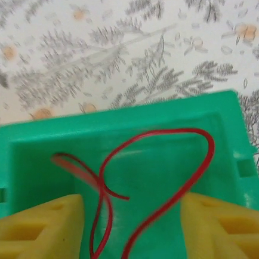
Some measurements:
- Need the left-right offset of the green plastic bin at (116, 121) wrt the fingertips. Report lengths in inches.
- 0.3in to the left.
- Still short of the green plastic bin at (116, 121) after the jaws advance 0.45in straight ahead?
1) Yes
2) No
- 1
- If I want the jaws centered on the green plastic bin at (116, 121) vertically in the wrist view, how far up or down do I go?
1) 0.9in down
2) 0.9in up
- 2
